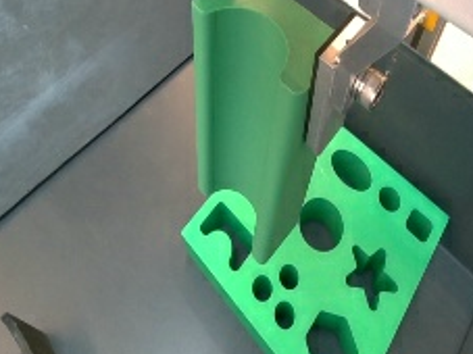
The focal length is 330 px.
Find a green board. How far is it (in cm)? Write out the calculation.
Position in the image: (328, 307)
Edge pixels: (250, 329), (424, 197)
Size in the image = sqrt((424 - 250)^2 + (329 - 197)^2) = 218 px
Actual size ≈ 24.5 cm
Distance from the camera = focal length * actual size / size in the image = 330 * 24.5 / 218 = 37.1 cm
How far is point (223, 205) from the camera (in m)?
0.406
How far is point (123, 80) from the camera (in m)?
0.527
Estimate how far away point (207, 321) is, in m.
0.391
